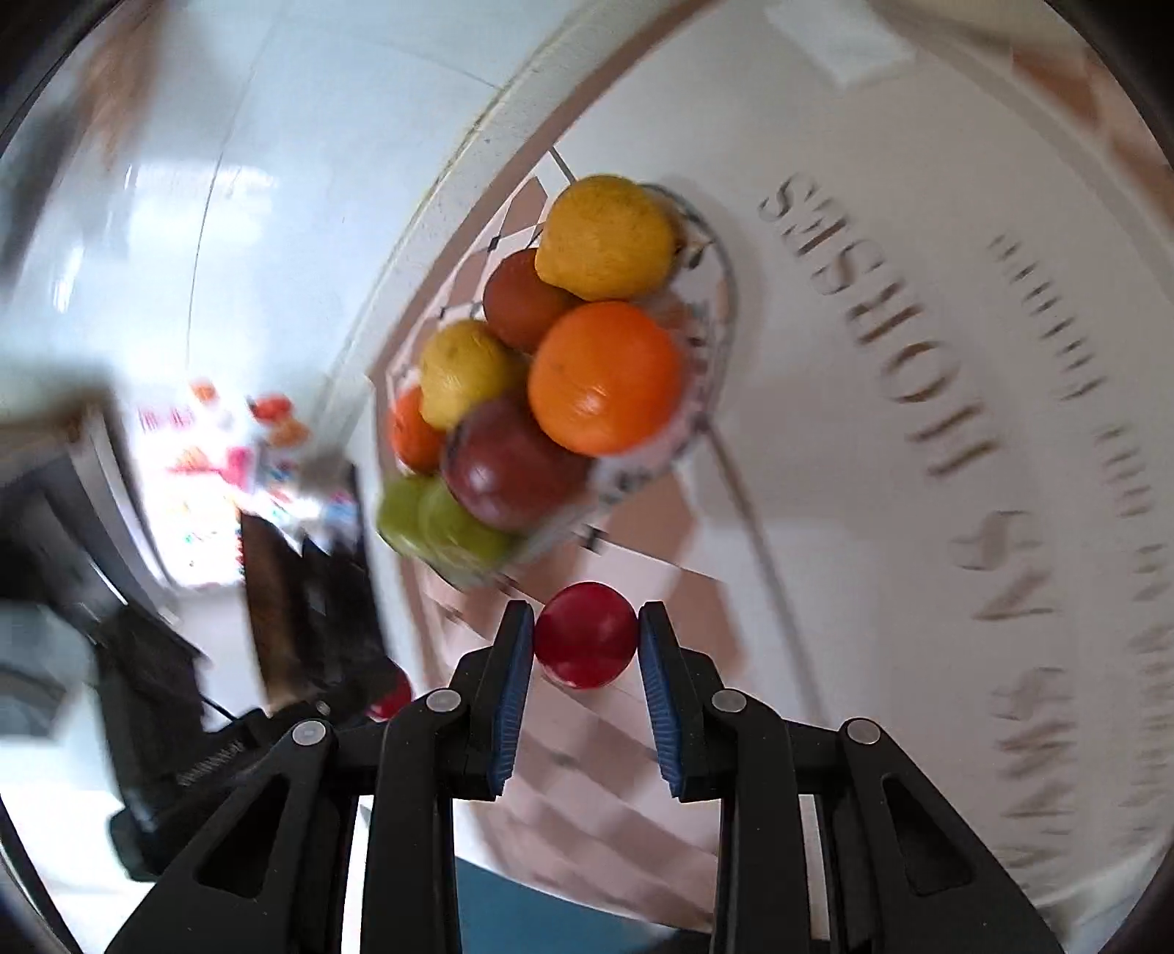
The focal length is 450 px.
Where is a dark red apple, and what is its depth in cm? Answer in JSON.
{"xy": [503, 468], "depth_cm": 19.5}
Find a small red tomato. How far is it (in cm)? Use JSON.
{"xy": [588, 630], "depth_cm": 11.6}
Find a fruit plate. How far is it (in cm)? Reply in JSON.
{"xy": [695, 306], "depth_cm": 18.0}
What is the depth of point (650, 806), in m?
0.212
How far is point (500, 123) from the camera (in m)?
0.260
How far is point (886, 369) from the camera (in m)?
0.136
